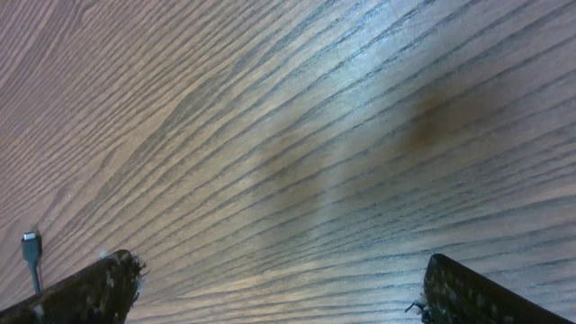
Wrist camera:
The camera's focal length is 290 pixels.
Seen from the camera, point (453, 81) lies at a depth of 4.8 inches.
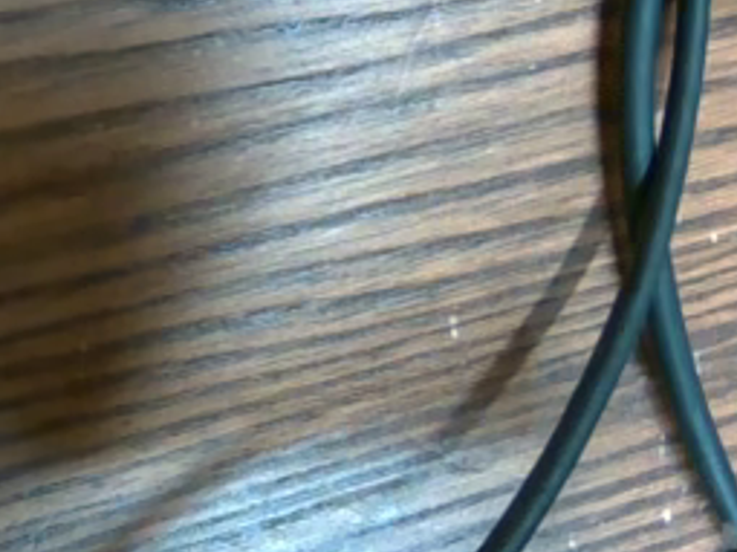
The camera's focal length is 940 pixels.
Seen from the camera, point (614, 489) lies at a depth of 4.9 inches.
